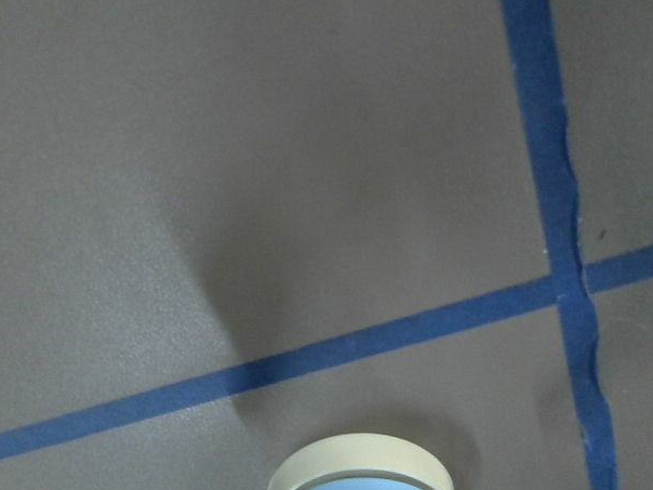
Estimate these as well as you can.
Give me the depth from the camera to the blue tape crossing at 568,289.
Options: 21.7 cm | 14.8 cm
14.8 cm
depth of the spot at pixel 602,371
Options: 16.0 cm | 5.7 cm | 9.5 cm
16.0 cm
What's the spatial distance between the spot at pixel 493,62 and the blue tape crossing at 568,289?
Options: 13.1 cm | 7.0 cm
7.0 cm
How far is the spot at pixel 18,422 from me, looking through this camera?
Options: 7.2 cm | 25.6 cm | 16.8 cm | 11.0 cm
16.8 cm
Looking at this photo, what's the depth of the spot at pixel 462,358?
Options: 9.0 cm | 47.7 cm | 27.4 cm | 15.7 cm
15.7 cm
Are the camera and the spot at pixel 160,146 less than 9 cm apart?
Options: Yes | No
No
